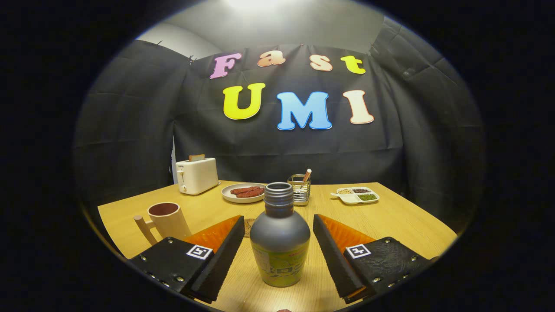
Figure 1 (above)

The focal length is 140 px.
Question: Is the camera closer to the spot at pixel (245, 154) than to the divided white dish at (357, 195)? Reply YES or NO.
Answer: NO.

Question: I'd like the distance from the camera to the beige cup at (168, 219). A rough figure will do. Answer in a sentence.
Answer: The camera's distance to the beige cup at (168, 219) comes out to 17 centimeters.

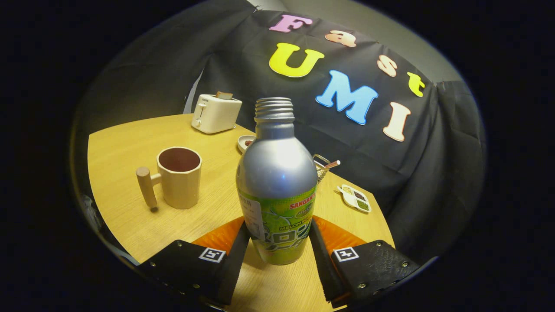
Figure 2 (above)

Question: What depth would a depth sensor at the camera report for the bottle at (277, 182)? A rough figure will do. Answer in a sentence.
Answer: By my estimate, the bottle at (277, 182) is 8 centimeters from the camera.

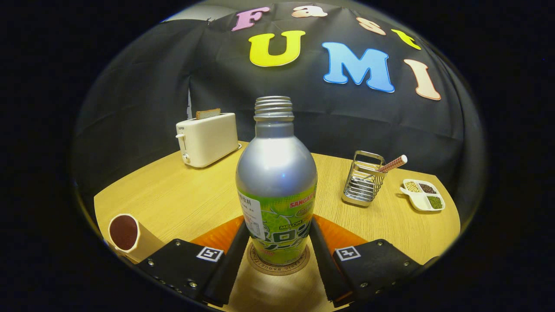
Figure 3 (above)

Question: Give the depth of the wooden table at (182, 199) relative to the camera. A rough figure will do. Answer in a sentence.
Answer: The camera is separated from the wooden table at (182, 199) by 27 centimeters.

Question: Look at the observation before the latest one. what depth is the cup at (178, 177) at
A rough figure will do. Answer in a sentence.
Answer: The camera is separated from the cup at (178, 177) by 17 centimeters.

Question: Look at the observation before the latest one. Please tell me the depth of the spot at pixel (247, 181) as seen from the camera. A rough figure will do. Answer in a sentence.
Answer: The camera's distance to the spot at pixel (247, 181) comes out to 9 centimeters.

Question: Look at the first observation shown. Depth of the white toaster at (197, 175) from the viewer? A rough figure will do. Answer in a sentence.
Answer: Measured from the camera, the white toaster at (197, 175) is 55 centimeters away.

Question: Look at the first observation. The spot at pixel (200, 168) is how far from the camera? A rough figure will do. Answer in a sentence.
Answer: From where the picture was taken, the spot at pixel (200, 168) is about 58 centimeters away.

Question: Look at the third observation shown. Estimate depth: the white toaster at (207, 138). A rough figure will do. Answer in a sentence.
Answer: The camera sees the white toaster at (207, 138) at a depth of 39 centimeters.

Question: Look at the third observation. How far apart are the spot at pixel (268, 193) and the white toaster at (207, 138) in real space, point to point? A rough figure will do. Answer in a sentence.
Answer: distance from the spot at pixel (268, 193) to the white toaster at (207, 138) is roughly 39 centimeters

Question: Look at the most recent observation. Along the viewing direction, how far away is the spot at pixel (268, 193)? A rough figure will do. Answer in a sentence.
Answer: Seen from the camera, the spot at pixel (268, 193) lies at a depth of 8 centimeters.

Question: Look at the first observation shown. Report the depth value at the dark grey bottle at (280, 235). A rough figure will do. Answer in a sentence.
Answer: By my estimate, the dark grey bottle at (280, 235) is 11 centimeters from the camera.

